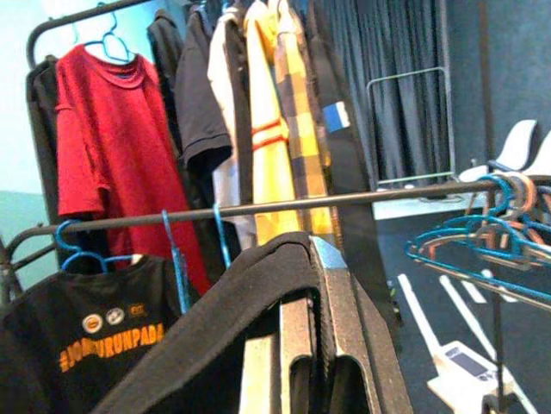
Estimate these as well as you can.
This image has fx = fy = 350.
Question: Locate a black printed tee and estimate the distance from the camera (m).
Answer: (94, 337), 0.611 metres

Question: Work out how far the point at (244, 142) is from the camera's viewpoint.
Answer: roughly 0.604 metres

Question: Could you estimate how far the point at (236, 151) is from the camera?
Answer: roughly 0.614 metres

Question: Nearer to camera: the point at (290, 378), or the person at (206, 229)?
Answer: can't see any person

